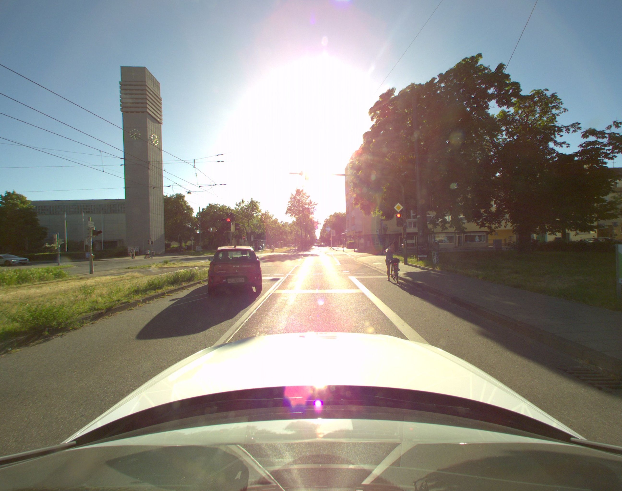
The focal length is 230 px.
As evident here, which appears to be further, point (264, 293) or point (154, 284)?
point (154, 284)

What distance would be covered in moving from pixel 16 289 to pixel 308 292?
11119mm

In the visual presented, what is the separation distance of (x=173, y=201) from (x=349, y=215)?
49.5 meters

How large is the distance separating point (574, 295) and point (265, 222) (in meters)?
65.1

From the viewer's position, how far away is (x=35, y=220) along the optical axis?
181 ft

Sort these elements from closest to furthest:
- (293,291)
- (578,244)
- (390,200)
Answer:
(293,291)
(390,200)
(578,244)

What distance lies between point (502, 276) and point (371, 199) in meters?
11.2

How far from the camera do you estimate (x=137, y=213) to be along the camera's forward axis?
49457mm

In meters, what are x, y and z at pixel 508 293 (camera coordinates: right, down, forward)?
(4.93, 1.25, 5.95)

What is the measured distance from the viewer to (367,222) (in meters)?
44.6

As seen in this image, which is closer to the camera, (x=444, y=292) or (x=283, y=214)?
(x=444, y=292)

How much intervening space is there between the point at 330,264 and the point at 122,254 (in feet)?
159

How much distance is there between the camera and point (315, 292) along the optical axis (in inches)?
290

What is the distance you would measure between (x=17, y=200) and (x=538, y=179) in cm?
9545

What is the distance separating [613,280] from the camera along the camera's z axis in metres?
5.20

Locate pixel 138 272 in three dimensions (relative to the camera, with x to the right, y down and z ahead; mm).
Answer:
(-10927, 1721, 14372)

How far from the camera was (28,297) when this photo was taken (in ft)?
23.7

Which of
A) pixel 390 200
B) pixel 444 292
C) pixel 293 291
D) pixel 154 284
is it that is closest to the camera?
pixel 444 292

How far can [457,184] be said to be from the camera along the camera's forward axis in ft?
46.6

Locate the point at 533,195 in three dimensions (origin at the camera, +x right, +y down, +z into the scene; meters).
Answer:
(14.96, -3.26, 15.93)

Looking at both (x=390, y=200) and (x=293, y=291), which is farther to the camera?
(x=390, y=200)

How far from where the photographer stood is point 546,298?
5341 mm

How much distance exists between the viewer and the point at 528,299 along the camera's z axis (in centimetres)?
535
